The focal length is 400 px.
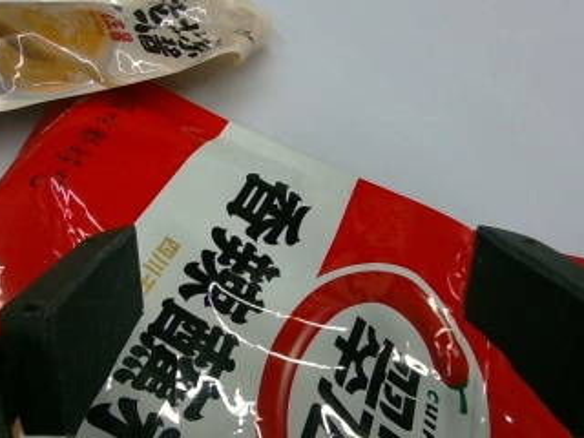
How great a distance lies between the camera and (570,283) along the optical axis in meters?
0.070

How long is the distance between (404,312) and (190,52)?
0.132m

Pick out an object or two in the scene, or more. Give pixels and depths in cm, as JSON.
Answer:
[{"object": "red packet", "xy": [276, 302], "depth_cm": 12.3}]

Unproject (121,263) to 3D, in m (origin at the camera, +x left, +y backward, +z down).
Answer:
(0.035, -0.080, 0.009)

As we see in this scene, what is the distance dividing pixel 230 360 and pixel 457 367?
0.069 meters

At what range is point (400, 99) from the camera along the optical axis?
0.193 metres

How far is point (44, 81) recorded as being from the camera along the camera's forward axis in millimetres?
132

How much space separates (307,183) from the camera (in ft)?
0.503

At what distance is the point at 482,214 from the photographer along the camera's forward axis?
0.166m

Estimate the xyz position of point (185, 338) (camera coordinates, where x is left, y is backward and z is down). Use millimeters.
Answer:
(30, -110, 34)

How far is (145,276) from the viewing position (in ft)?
0.371

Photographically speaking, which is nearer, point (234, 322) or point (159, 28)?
point (234, 322)

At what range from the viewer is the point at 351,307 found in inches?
5.02

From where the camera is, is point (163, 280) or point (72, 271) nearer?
point (72, 271)

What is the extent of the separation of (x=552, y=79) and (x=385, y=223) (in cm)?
15.1

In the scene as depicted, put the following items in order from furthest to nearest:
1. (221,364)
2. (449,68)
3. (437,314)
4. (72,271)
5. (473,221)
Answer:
1. (449,68)
2. (473,221)
3. (437,314)
4. (221,364)
5. (72,271)

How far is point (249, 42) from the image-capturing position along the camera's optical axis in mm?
163
